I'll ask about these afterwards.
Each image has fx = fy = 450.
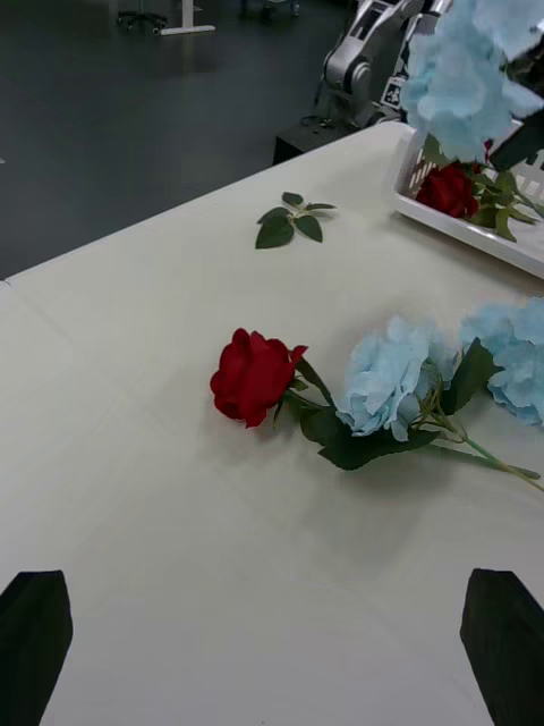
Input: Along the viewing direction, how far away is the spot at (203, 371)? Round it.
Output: About 44 centimeters.
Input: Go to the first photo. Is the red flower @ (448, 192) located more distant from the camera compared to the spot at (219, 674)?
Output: Yes
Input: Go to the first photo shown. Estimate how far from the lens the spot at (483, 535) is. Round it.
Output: Somewhere near 37 centimeters.
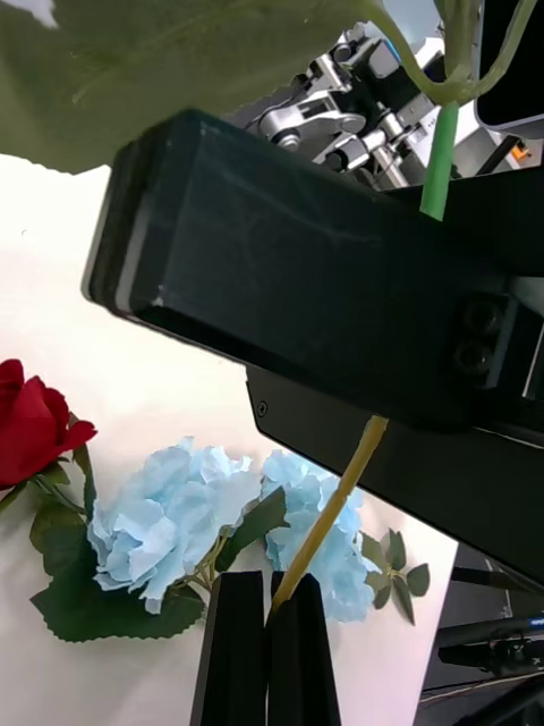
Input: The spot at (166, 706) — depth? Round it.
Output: 29 centimeters, roughly.
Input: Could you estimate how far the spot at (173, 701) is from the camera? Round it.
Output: Its depth is about 30 centimeters.
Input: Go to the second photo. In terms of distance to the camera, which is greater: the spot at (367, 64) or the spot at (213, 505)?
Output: That's the spot at (367, 64).
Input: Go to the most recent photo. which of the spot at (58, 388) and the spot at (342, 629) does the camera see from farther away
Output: The spot at (342, 629) is further.
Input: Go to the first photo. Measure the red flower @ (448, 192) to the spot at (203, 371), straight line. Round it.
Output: Just about 45 centimeters.
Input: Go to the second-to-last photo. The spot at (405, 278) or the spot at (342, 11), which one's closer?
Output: Pretty sure it's the spot at (405, 278).
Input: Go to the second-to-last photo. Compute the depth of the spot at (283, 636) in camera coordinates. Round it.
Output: Looks like 30 centimeters.
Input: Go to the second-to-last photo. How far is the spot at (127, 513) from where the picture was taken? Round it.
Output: 34 centimeters or so.
